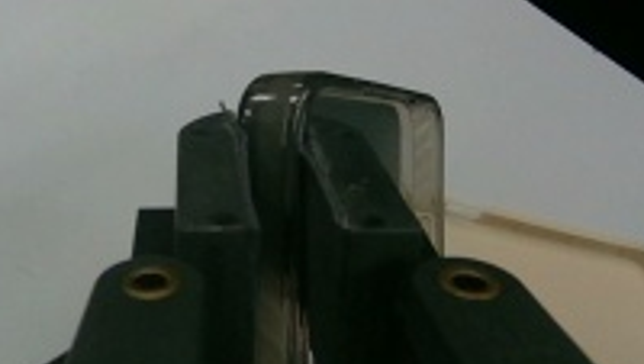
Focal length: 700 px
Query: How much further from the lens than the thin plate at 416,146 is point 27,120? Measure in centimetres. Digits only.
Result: 15.7
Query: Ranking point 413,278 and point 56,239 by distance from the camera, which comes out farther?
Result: point 56,239
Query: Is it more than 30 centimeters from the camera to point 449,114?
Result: Yes
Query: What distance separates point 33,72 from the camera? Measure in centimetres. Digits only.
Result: 30.2
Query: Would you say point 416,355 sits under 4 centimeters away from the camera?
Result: No
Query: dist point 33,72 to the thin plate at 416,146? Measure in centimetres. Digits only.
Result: 23.1
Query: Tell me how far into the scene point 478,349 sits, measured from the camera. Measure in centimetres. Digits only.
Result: 6.5
